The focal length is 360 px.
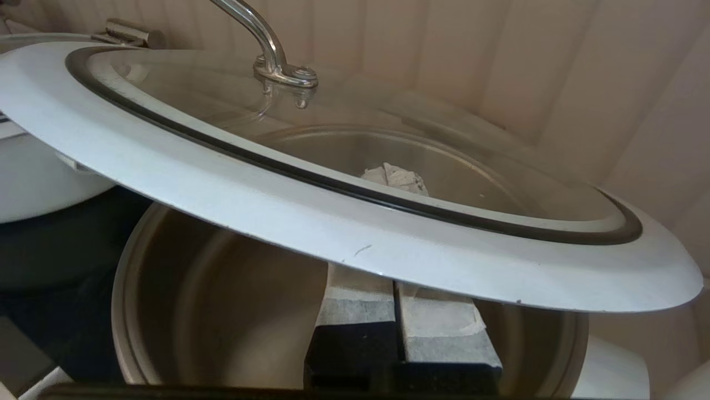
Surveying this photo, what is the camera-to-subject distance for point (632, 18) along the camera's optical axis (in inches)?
11.52

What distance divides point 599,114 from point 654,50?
0.067 m

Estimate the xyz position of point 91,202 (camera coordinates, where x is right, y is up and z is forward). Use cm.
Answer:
(-33.6, 0.2, 44.9)

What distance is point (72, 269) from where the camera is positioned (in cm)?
37.1

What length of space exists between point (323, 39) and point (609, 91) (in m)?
0.333

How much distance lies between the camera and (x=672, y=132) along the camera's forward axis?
32.1 centimetres

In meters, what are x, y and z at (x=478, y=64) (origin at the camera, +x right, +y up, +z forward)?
(0.133, 0.152, 0.389)

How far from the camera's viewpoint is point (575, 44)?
1.080 feet

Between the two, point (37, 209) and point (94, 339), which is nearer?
point (94, 339)

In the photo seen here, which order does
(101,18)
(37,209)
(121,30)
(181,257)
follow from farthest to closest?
(101,18) > (121,30) > (37,209) > (181,257)

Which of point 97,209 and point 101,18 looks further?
point 101,18

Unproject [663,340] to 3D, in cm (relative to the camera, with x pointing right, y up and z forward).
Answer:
(28.9, -12.9, 33.4)

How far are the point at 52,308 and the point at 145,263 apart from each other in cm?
16.9

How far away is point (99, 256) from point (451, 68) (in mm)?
442

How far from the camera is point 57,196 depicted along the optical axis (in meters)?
0.414

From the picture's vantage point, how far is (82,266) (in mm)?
374

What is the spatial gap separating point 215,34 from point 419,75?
35.0 centimetres

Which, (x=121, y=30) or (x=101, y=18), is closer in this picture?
(x=121, y=30)

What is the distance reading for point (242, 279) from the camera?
345 mm

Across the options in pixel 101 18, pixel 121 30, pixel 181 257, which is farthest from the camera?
pixel 101 18

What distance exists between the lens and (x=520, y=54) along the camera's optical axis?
0.361 m

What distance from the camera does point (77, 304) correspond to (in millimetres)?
340

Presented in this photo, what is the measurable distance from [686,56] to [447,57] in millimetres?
207
